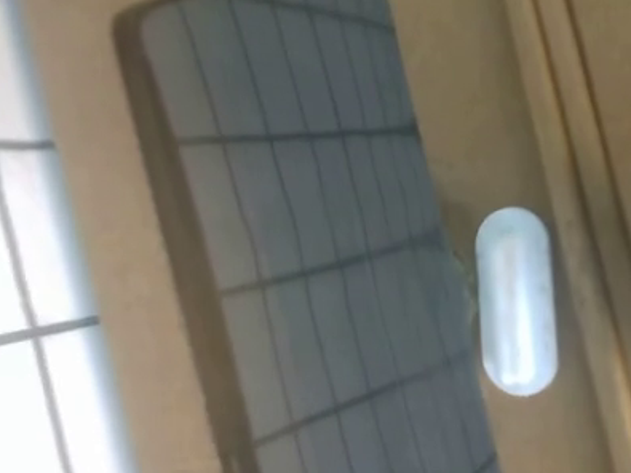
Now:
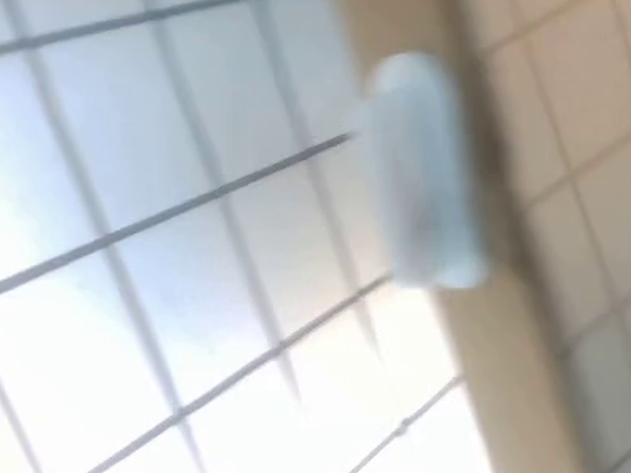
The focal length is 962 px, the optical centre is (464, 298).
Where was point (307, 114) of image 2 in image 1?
out of view
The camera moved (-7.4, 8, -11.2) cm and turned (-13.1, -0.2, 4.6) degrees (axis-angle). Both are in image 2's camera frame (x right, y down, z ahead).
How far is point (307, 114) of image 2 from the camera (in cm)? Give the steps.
Match in image 1: out of view, so can't triangulate
Depth by eye ≈ 32.9 cm
